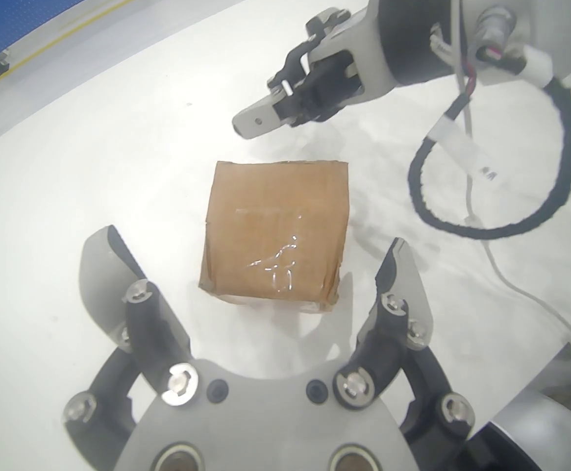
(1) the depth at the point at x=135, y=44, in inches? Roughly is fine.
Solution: 61 in
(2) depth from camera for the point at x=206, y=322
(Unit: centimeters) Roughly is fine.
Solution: 19 cm
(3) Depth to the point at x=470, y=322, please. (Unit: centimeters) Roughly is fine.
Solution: 18 cm
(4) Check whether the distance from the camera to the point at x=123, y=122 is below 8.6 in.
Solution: no
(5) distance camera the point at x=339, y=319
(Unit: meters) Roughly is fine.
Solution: 0.19 m
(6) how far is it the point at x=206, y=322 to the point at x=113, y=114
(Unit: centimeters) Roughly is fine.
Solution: 31 cm
